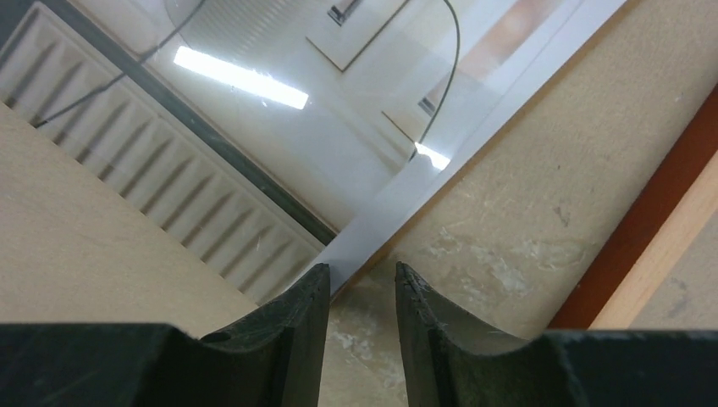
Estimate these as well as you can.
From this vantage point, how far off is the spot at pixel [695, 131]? 14.1 centimetres
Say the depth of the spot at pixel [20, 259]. 15.4 centimetres
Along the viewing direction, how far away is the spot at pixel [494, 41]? 13.4 centimetres
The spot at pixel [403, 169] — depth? 14.4 centimetres
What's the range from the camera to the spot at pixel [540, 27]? 13.4 centimetres
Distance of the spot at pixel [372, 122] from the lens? 14.0 centimetres
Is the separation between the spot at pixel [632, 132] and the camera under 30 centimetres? Yes
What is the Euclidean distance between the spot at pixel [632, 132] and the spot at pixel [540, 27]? 5.7 centimetres
